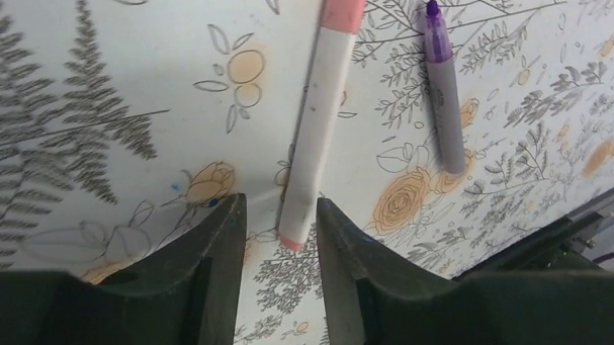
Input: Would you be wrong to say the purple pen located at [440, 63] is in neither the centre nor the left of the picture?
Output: No.
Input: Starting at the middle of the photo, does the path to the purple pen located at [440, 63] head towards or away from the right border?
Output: Towards.
